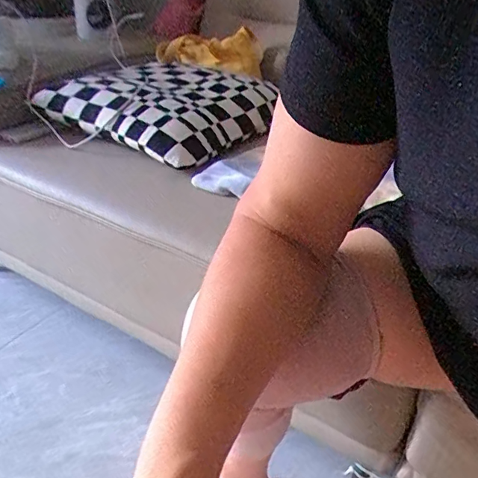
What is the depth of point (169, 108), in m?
0.870
